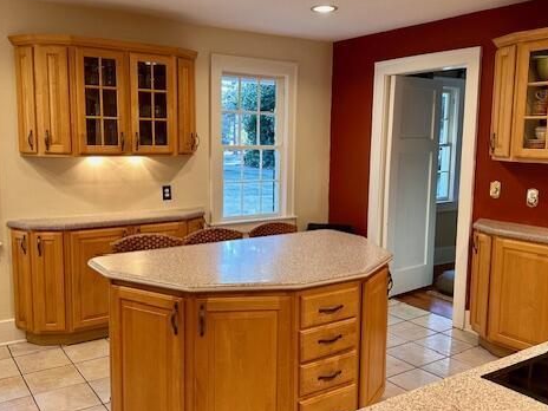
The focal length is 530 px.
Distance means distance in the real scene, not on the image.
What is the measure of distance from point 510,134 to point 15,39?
3.41 m

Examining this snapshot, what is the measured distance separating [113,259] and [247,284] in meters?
0.76

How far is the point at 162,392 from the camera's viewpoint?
2317 mm

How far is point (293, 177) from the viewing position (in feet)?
17.1

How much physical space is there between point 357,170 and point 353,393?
9.56 ft

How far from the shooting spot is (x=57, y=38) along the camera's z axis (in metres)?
3.57

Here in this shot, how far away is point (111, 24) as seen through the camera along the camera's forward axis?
4.04m

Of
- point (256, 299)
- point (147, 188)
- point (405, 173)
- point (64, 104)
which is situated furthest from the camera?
point (405, 173)

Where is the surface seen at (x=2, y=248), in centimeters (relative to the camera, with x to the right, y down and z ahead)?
(-194, 31, 375)

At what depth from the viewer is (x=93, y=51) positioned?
372cm

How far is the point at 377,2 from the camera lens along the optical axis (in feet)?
12.4

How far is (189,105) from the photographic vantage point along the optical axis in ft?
13.9

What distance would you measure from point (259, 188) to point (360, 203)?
0.99 metres

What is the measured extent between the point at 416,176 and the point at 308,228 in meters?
1.16

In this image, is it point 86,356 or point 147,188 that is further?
point 147,188

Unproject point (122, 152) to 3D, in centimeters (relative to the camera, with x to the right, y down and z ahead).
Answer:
(-113, -39, 391)

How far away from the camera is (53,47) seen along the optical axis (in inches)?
141

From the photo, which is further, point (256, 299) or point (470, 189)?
point (470, 189)

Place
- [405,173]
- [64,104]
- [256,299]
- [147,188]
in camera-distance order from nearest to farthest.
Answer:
1. [256,299]
2. [64,104]
3. [147,188]
4. [405,173]

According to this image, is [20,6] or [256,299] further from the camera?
[20,6]

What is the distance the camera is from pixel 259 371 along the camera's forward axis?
7.52 feet

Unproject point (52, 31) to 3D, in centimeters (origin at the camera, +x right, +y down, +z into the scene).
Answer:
(-160, -126, 379)

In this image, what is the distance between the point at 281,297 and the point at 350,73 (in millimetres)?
3411
